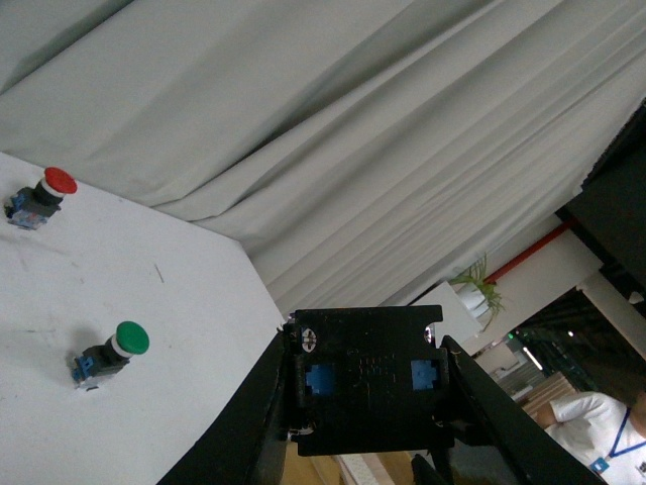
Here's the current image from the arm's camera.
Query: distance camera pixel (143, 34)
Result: 0.450 m
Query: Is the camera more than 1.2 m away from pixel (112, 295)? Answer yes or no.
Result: No
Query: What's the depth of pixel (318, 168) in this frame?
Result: 0.841 m
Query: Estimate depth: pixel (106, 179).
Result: 0.628 m
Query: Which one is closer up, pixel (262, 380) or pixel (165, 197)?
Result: Pixel (262, 380)
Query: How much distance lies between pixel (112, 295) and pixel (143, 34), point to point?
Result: 0.317 m
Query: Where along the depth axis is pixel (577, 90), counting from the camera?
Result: 1.170 m
